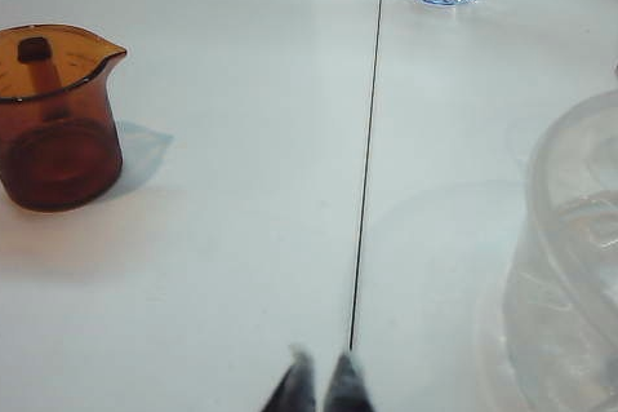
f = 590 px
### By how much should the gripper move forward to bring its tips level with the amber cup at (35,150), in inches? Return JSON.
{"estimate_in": 5.2}

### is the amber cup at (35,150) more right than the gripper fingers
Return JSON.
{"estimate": false}

